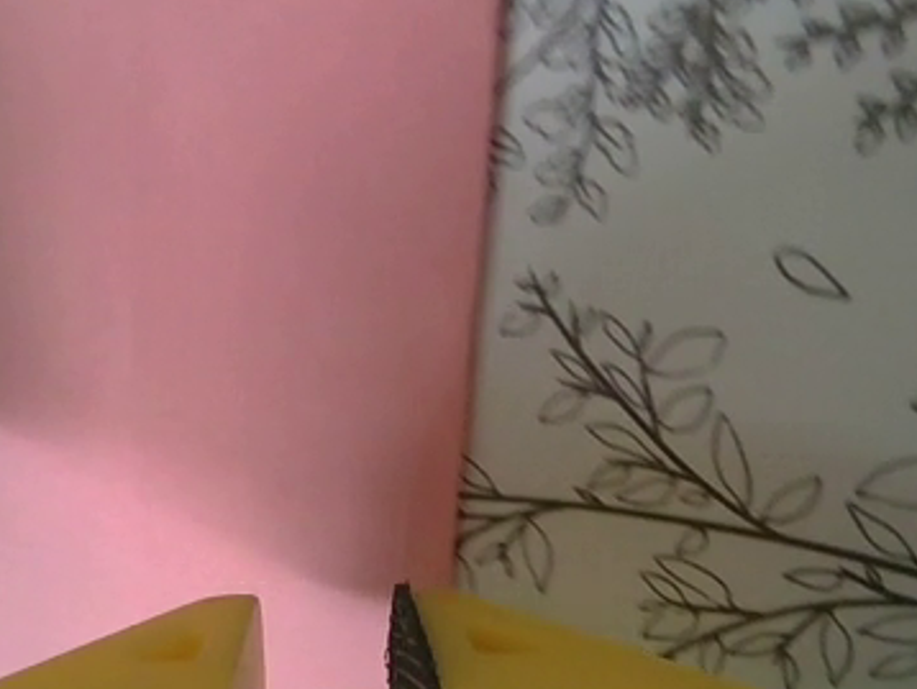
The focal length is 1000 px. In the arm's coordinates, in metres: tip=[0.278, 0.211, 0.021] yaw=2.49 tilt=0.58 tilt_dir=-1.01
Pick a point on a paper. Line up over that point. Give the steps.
Paper: pixel (162, 103)
Going straight down, the gripper lands at: (389, 581)
Offset right in the image ≈ -0.025 m
Offset up in the image ≈ 0.048 m
Image right, in the arm's axes = (cos(yaw), sin(yaw)) = (cos(2.49), sin(2.49)) = (-0.795, 0.606)
Image up, in the arm's axes = (-sin(yaw), cos(yaw)) = (-0.606, -0.795)
Move = offset right × image right + offset up × image up = -0.025 × (-0.795, 0.606) + 0.048 × (-0.606, -0.795) = (-0.009, -0.053) m
Target = tip + move = (0.278, 0.211) + (-0.009, -0.053) = (0.269, 0.158) m
Distance to move = √((-0.009)² + (-0.053)²) = 0.054 m
Lined up to begin with (within 0.02 m)? 0.054 ≥ 0.02, so no
